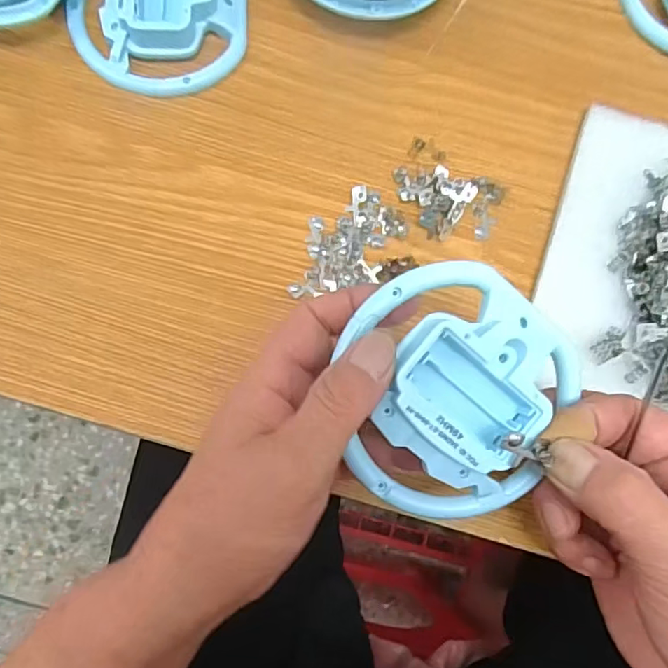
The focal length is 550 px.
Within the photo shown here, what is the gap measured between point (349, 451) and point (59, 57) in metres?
0.279

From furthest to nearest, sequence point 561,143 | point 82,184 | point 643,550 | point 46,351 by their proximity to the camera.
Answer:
point 561,143, point 82,184, point 46,351, point 643,550

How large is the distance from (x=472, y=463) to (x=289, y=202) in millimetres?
178

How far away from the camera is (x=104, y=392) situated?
27.5 centimetres

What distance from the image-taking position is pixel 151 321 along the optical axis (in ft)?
0.944

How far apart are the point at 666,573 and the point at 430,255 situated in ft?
0.620

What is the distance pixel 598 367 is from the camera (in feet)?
0.968

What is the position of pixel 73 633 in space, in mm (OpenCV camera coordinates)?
(-100, 116, 195)

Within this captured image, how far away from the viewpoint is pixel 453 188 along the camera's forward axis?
1.035 ft

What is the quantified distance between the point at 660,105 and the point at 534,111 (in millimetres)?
79

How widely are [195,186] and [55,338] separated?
110 mm

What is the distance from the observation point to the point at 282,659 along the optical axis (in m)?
0.328

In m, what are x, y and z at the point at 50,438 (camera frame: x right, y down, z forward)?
(-0.540, 0.204, 1.010)

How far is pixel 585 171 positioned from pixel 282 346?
212 millimetres

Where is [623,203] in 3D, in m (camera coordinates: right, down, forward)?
(0.156, -0.067, 0.318)

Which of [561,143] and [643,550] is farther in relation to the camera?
[561,143]

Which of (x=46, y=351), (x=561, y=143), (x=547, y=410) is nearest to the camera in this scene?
(x=547, y=410)

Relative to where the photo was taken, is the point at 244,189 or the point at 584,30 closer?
the point at 244,189

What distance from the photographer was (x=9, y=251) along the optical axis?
11.67 inches

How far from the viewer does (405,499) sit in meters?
0.225

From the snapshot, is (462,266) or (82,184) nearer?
(462,266)

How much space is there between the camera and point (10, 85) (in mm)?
324

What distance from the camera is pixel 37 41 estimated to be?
32.9 centimetres
